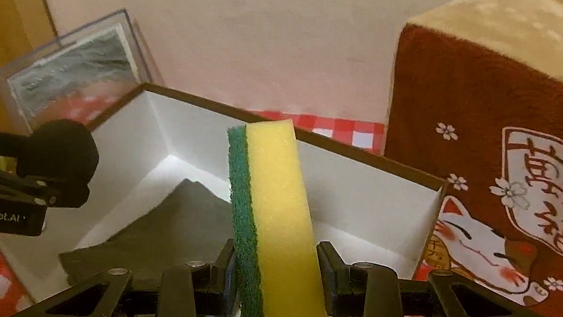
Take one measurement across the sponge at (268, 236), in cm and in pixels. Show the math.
Actual size ≈ 2.9 cm
Endpoints: (234, 240), (312, 233)
Size in pixels = √((312 − 234)² + (240 − 233)²) = 78 px
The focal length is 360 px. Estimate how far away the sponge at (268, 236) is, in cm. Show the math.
Depth = focal length × actual size / size in pixels = 360 × 2.9 / 78 = 13.4 cm
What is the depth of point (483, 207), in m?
0.23
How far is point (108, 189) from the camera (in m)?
0.40
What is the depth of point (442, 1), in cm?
35.4
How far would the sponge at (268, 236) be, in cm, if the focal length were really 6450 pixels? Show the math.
Depth = focal length × actual size / size in pixels = 6450 × 2.9 / 78 = 239.8 cm
